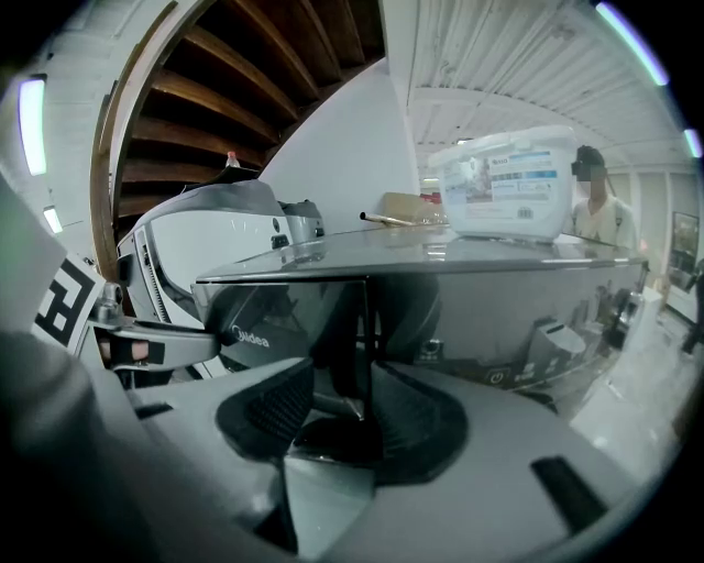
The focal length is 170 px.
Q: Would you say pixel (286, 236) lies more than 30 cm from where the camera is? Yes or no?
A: yes
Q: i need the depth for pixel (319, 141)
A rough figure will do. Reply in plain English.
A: Estimated at 118 cm.
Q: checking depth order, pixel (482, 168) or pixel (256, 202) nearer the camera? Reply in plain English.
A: pixel (482, 168)
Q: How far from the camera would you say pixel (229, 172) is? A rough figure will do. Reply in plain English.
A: It's 41 cm away.
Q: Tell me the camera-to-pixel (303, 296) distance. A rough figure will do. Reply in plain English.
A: 10 cm or so.
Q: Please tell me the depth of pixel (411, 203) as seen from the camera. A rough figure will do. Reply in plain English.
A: Close to 117 cm.
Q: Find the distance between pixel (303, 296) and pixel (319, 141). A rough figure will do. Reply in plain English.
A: approx 164 cm
